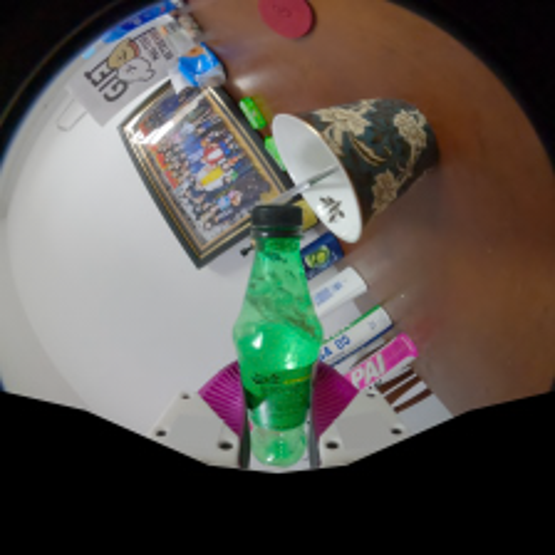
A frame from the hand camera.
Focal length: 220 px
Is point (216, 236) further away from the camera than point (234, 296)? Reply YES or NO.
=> NO
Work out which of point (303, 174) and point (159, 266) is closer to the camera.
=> Point (303, 174)
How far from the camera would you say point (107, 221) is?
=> Around 0.583 m
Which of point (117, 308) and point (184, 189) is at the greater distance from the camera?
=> Point (117, 308)
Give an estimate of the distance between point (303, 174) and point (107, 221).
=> Around 0.775 m
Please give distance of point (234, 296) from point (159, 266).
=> Around 0.271 m
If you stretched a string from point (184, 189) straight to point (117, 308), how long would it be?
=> Around 0.528 m
